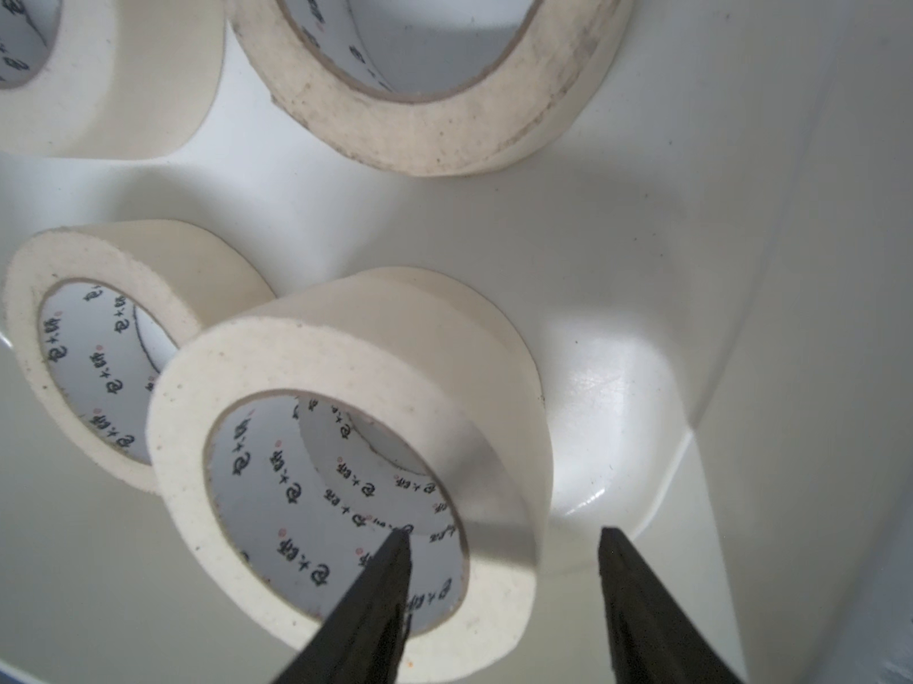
Which side would I find the top roll at (463, 131) on relative to my fingers, left or right?
left

Do you know how far the fingertips are from the roll beneath at (98, 74), in inches? Number only.
7.1

on the wrist cam picture how far up or down is the top roll at (463, 131) from where the fingers aim
Give it in inches. Number only. Count up as positive.
3.4

How much more forward travel do the fingers need to be level with the top roll at (463, 131), in inches? Number only.
1.9

